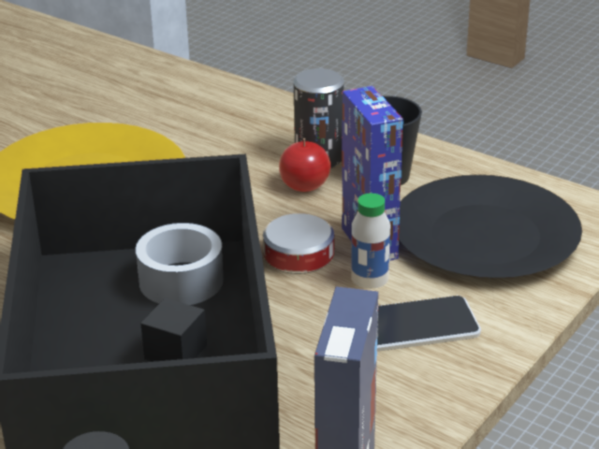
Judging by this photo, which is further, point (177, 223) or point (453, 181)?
point (453, 181)

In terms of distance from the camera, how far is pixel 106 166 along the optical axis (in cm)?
147.5

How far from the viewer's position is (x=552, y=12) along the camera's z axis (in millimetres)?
3812

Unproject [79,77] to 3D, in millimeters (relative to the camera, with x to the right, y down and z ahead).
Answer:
(-335, -224, 1935)

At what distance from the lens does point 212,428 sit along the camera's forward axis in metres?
1.217

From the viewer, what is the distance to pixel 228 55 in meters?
3.596

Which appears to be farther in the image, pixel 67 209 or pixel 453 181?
pixel 453 181

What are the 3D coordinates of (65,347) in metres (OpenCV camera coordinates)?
(-0.254, 0.134, 1.382)

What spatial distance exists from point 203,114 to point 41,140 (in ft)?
0.777

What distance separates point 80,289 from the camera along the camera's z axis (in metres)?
1.471

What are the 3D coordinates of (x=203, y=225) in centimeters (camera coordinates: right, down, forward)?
(-11.5, 0.2, 153.3)

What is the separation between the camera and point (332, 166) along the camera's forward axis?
5.548 feet

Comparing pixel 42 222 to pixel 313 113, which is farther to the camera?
pixel 313 113

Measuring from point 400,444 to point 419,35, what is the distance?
2.571 m

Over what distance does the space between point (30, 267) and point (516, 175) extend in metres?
0.649

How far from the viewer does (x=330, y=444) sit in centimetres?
112.1

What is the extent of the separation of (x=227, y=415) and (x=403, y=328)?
26.6 centimetres

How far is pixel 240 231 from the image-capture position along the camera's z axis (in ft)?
5.062

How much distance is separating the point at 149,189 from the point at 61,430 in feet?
1.258

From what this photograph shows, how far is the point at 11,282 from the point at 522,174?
716 mm

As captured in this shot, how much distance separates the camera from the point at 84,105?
1.859m
